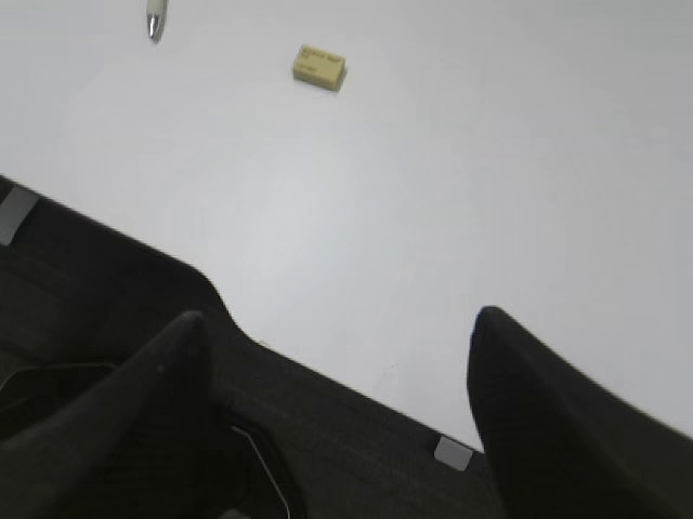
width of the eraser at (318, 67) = 0.034 m.
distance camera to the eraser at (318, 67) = 0.359 m.
